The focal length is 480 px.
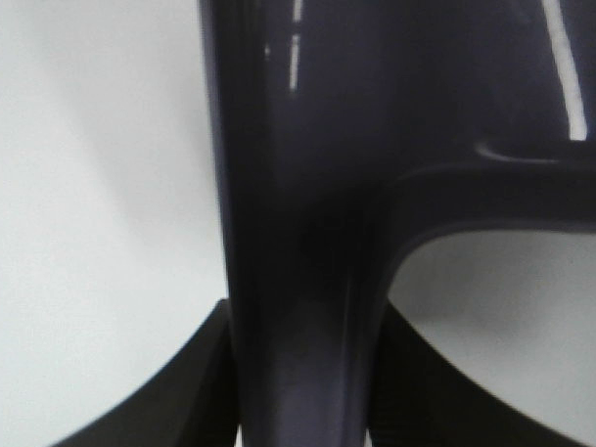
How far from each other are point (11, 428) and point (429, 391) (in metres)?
0.23

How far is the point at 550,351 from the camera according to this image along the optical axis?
138 millimetres

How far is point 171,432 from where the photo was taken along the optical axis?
0.07m

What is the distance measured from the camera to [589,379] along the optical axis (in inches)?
5.47

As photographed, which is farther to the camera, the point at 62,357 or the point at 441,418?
the point at 62,357

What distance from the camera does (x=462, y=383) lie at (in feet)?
0.27

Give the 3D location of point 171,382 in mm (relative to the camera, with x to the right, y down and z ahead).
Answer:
(-21, 26, 81)

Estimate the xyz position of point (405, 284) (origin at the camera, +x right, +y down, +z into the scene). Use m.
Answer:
(0.031, 0.017, 0.138)

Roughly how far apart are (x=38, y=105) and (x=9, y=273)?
0.07m

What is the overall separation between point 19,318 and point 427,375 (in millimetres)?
168

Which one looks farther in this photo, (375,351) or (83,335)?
(83,335)

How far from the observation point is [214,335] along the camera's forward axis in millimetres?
98

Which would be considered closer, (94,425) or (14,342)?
(94,425)

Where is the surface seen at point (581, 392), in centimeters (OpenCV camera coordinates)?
(8.1, 4.9, 14.2)

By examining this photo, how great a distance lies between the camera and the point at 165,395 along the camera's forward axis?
0.08 metres

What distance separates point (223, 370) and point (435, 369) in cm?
3.9

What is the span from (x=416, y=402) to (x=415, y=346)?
0.02 metres

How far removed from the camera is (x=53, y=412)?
0.22 m

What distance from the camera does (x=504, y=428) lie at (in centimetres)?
6.9

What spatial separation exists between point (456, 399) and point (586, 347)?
7.8 centimetres

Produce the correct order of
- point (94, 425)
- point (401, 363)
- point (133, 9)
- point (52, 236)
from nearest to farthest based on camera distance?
point (94, 425) → point (401, 363) → point (133, 9) → point (52, 236)

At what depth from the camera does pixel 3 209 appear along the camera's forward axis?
16.3 cm

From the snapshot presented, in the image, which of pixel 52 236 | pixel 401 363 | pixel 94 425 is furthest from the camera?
pixel 52 236
